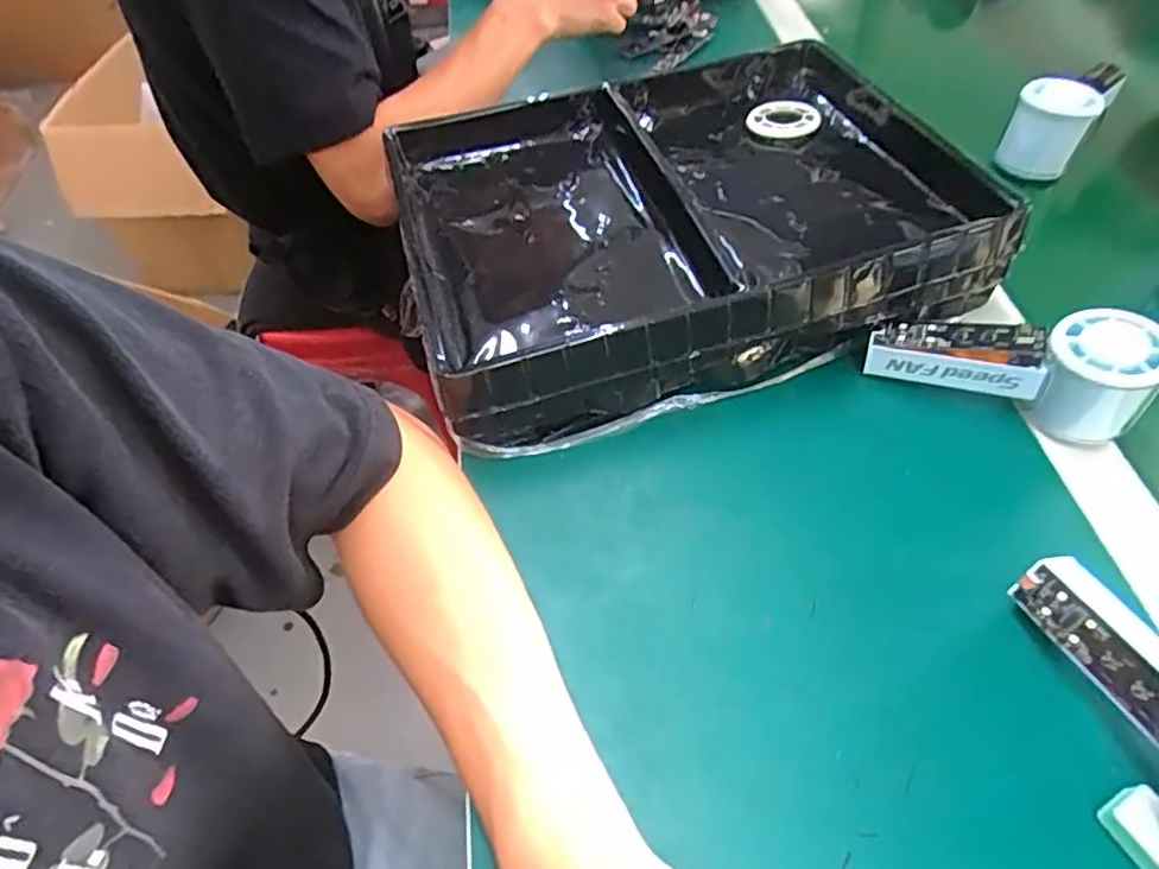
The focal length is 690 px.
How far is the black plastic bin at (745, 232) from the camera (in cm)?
51.7
